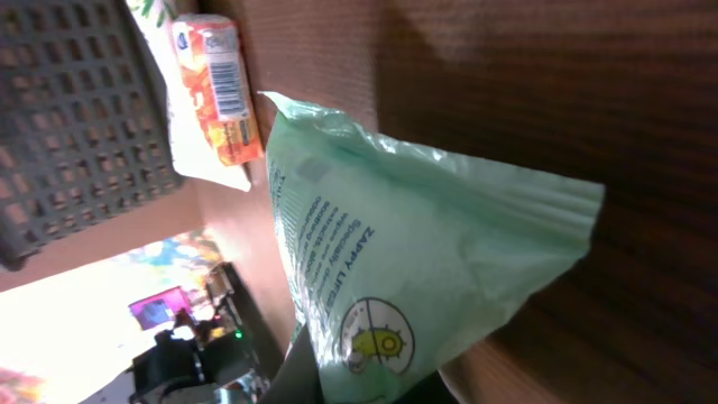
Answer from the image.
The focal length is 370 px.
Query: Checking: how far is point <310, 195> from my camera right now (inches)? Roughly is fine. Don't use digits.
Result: Three inches.
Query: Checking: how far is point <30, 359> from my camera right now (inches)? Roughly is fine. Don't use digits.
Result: Ninety-three inches.
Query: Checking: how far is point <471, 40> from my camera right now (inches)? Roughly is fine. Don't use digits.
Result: Three inches.
